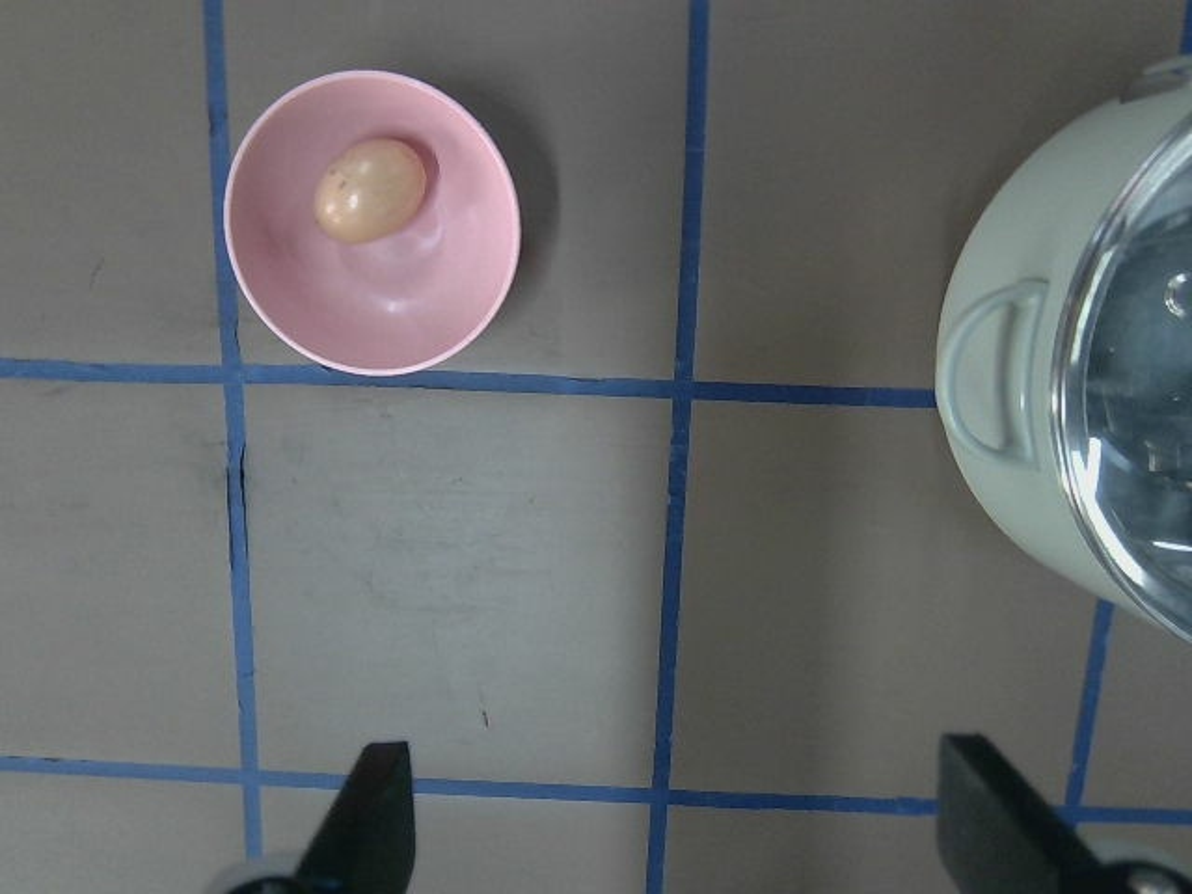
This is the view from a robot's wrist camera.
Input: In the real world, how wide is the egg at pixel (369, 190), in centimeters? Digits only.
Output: 5.9
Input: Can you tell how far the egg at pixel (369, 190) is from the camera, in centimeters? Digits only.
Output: 41.7
